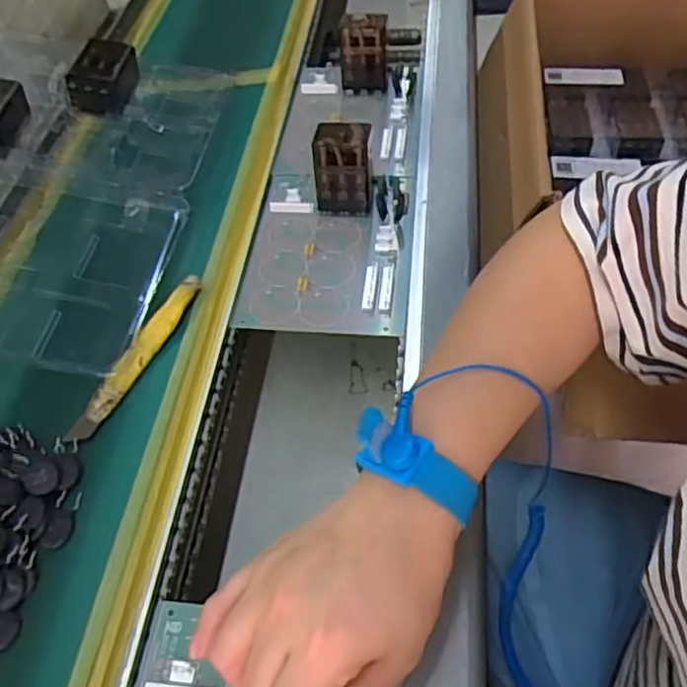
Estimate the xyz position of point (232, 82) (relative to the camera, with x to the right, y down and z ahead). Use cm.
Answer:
(-10.4, -24.5, 59.8)

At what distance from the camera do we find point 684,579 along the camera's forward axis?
0.259 metres

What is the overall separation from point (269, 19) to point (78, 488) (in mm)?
712

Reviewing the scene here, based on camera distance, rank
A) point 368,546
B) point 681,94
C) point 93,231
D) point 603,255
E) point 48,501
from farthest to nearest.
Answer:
point 681,94, point 93,231, point 48,501, point 603,255, point 368,546

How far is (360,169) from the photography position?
47.9 centimetres

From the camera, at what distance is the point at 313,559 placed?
0.264m

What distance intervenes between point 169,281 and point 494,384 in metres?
0.252

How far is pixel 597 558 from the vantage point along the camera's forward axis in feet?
1.547

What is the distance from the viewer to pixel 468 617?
0.317m

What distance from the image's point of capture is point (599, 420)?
0.426 meters

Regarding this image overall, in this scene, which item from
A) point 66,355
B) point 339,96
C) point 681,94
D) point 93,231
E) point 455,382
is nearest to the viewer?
point 455,382

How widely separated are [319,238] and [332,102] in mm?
180

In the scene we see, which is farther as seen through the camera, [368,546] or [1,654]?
[1,654]

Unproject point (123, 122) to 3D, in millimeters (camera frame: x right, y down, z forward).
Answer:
(-186, -187, 540)

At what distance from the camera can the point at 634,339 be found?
34.2 centimetres

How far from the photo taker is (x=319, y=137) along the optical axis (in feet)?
1.570

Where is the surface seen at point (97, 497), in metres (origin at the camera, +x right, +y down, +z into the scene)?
(-0.143, 0.090, 0.371)

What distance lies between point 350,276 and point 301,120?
0.656ft

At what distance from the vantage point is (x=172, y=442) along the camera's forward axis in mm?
392

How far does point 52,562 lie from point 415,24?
2.768 ft

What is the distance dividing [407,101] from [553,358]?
34.2cm

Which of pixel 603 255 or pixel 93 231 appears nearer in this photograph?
pixel 603 255

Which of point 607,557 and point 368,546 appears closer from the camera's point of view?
point 368,546
